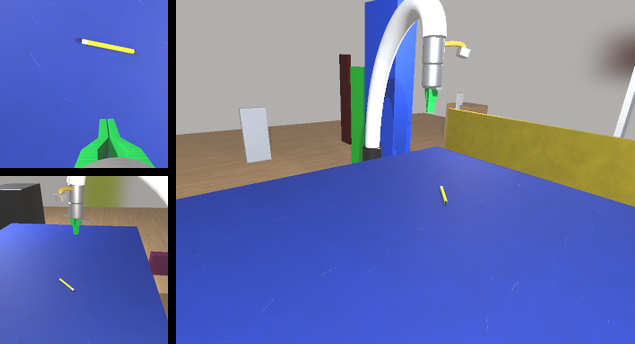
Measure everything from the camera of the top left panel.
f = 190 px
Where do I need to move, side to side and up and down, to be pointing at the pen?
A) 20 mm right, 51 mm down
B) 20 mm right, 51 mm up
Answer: B
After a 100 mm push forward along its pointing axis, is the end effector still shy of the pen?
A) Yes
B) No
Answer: A
